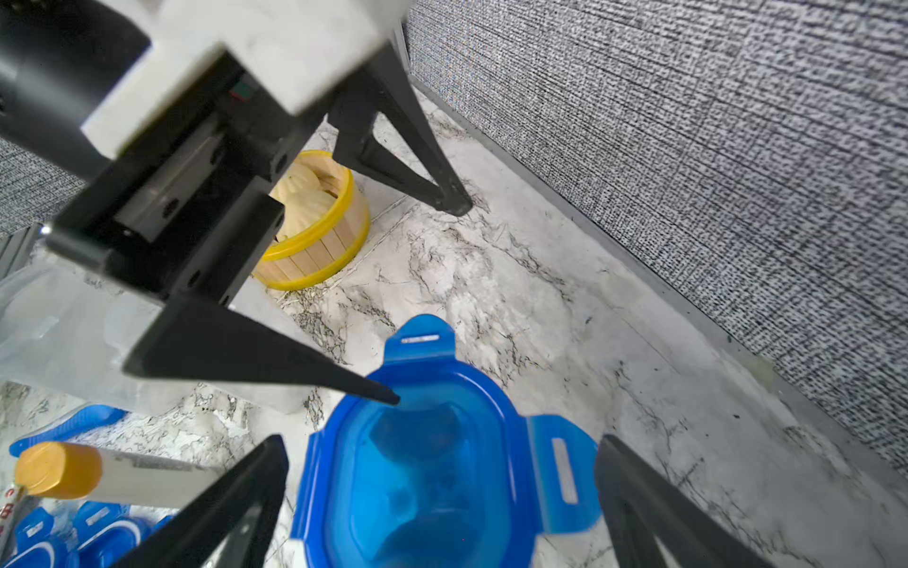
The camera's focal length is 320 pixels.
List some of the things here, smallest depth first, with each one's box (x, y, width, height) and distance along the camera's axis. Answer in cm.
1. blue plastic lid: [73, 502, 76, 66], 25.3 cm
2. blue plastic handle: [72, 501, 56, 42], 26.1 cm

